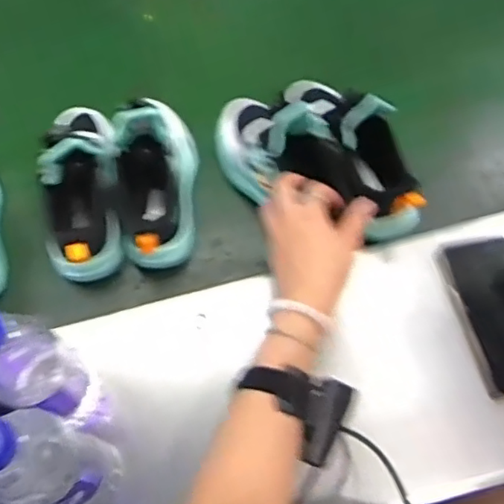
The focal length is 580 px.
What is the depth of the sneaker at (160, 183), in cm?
64.6
